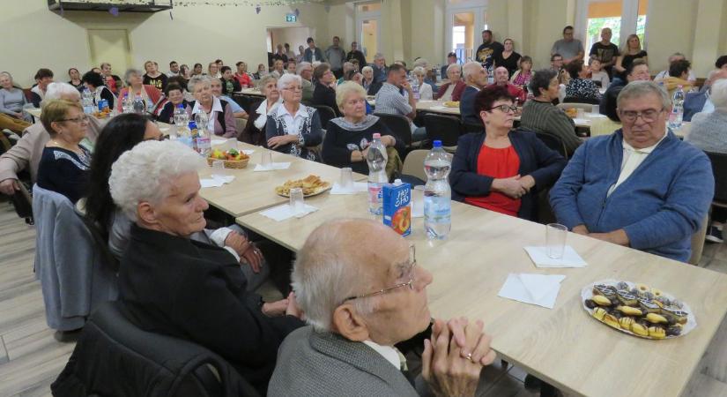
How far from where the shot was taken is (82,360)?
1.09 m

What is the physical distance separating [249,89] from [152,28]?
164 inches

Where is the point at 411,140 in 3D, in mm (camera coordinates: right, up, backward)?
(509, 606, -5180)

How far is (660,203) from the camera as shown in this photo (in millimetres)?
2115

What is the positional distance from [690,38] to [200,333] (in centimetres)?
991

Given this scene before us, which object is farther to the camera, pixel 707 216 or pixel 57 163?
pixel 57 163

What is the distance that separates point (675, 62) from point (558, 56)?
3311mm

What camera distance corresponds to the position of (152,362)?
0.94 m

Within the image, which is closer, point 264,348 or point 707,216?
point 264,348

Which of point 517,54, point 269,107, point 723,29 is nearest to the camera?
point 269,107

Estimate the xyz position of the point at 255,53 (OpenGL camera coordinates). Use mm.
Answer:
(-3167, 4236, -14422)

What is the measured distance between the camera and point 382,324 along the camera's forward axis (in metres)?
0.99

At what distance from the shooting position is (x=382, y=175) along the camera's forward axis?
2.62m

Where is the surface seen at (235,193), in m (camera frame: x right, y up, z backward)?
(-0.70, 0.03, -2.70)

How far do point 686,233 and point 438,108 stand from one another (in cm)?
430

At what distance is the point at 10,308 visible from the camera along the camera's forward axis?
306cm

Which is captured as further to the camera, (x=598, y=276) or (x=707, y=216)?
(x=707, y=216)

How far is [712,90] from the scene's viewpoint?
3.30m

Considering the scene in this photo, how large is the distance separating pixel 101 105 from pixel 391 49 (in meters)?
8.52

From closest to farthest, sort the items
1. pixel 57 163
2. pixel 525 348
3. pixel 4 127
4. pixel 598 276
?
pixel 525 348 < pixel 598 276 < pixel 57 163 < pixel 4 127

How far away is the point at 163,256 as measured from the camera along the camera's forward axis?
4.32 ft

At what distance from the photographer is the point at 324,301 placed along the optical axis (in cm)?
95

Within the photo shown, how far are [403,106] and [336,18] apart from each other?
10829 millimetres
